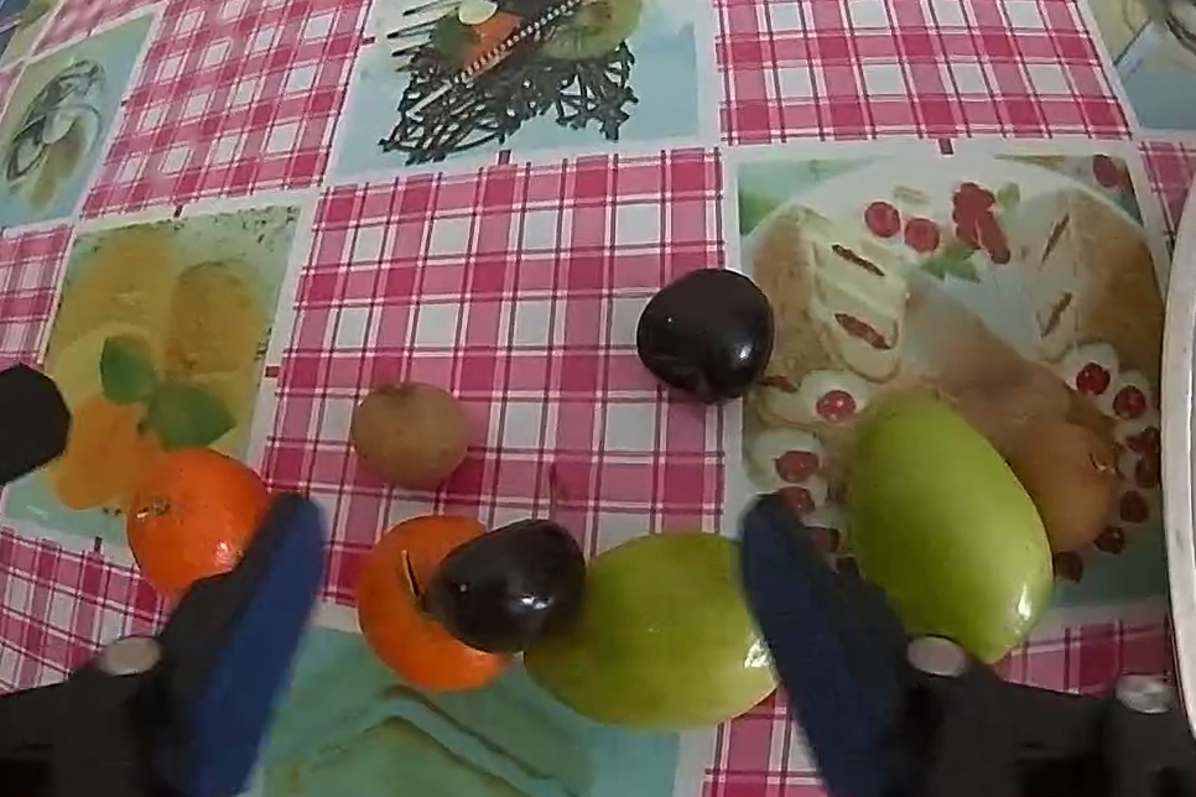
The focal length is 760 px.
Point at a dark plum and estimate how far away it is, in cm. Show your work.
Pixel: (711, 323)
Endpoints: (646, 305), (769, 357)
Size in the image = sqrt((769 - 646)**2 + (357 - 305)**2) = 134 px
Actual size ~ 2.9 cm
Distance = focal length * actual size / size in the image = 760 * 2.9 / 134 = 16.4 cm
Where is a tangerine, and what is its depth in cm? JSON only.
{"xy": [195, 508], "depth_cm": 16.5}
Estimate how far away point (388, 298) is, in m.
0.210
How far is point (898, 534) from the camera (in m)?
0.121
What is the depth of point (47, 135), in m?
0.314
